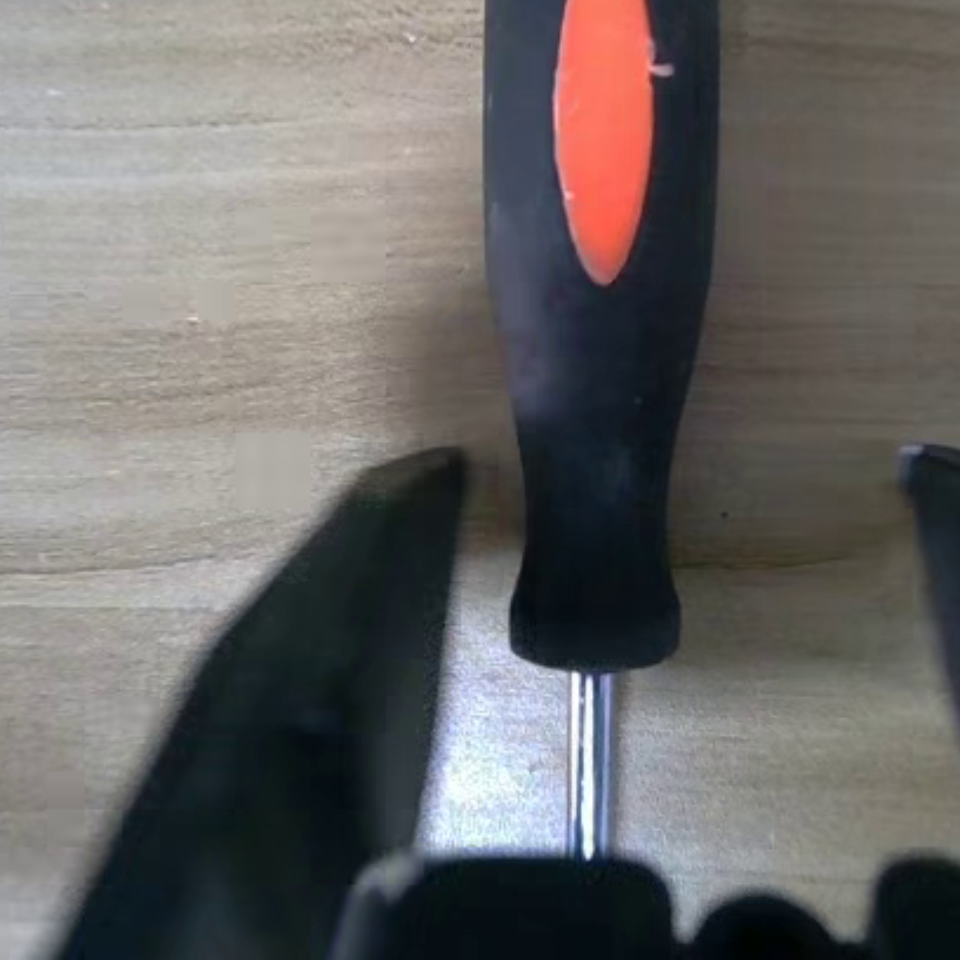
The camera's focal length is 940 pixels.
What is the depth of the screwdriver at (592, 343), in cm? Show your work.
Real size: about 2.0 cm
Edge pixels: (501, 342), (694, 345)
Size in pixels = sqrt((694 - 501)^2 + (345 - 342)^2) = 193 px
Depth = focal length * real size / size in pixels = 940 * 2.0 / 193 = 9.7 cm
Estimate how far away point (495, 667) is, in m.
0.113
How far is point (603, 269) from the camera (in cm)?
9.3
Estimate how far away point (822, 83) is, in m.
0.110
